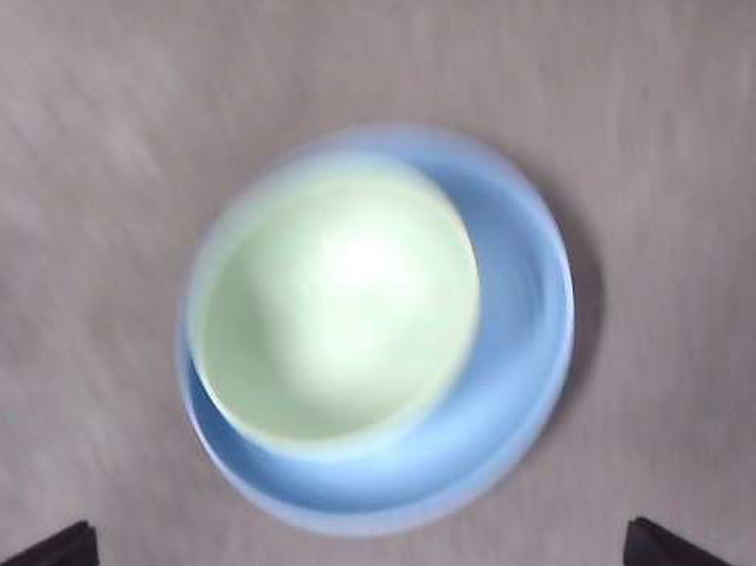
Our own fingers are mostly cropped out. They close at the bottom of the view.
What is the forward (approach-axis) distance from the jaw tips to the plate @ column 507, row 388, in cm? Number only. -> 19.9
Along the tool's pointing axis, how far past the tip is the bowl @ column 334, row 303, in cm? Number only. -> 25.2
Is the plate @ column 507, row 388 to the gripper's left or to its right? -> right
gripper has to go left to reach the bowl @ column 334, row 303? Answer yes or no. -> yes
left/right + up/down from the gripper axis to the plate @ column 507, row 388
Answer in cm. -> right by 6.7 and down by 5.4
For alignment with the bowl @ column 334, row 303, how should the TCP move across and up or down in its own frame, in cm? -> left by 1.4 and down by 2.9
